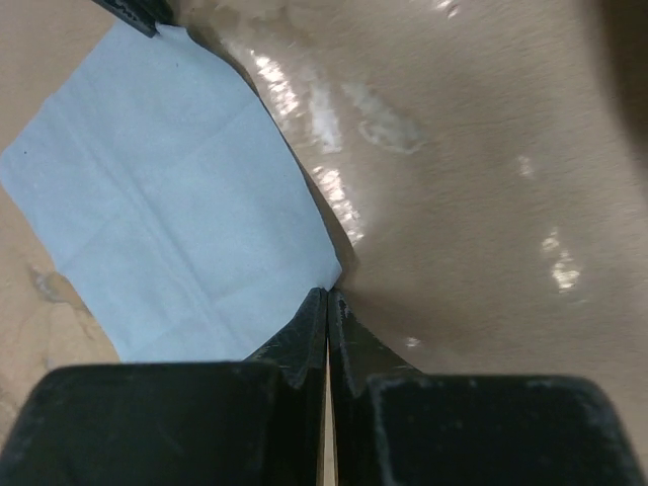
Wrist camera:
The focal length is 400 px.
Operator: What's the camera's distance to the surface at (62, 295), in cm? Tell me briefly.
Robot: The estimated depth of the surface at (62, 295) from the camera is 19.7 centimetres.
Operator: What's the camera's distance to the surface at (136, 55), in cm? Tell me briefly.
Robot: The estimated depth of the surface at (136, 55) from the camera is 14.8 centimetres.
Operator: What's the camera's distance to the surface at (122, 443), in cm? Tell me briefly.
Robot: The estimated depth of the surface at (122, 443) from the camera is 3.0 centimetres.
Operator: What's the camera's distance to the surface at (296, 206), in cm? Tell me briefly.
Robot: The estimated depth of the surface at (296, 206) from the camera is 14.6 centimetres.
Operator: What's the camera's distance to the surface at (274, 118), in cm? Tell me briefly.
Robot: The estimated depth of the surface at (274, 118) from the camera is 14.0 centimetres.
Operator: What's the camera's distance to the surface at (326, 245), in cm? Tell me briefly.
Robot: The estimated depth of the surface at (326, 245) from the camera is 14.7 centimetres.
